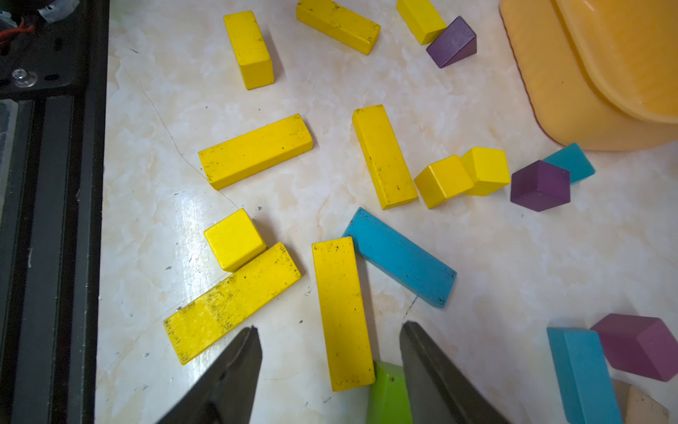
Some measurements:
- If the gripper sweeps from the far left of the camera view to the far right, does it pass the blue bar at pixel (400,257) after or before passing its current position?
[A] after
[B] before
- A
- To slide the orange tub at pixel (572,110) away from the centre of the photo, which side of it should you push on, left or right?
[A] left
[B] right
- A
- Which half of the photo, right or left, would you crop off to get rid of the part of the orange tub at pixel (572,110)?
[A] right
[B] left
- A
